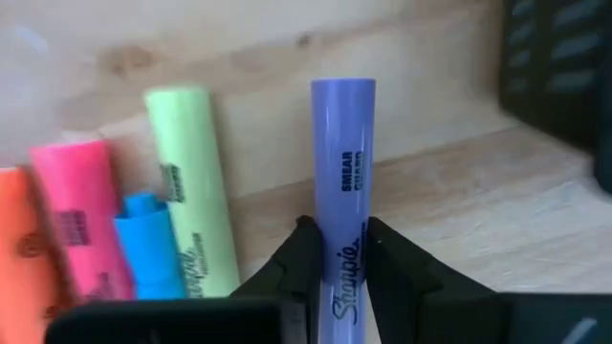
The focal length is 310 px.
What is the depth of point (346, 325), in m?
0.09
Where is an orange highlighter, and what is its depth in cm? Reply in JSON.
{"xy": [31, 290], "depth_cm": 10.1}
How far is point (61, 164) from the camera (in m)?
0.09
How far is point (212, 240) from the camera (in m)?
0.10
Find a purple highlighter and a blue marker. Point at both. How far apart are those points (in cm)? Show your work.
Purple highlighter: pixel (342, 96), depth ≈ 7.7 cm
Blue marker: pixel (145, 234), depth ≈ 9.5 cm
Gap in the image plane ≈ 7.0 cm
Depth gap = 9.5 - 7.7 = 1.8 cm
Straight-line distance = √(gap in the image plane² + depth gap²) = √(7.0² + 1.8²) = 7.2 cm
